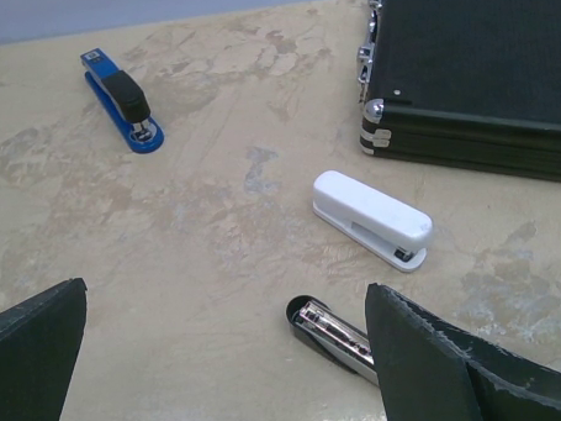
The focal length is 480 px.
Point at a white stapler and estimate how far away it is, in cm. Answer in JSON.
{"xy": [390, 227], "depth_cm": 36.4}
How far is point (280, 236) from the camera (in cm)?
42.1
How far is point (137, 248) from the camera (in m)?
0.426
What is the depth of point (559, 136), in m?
0.387
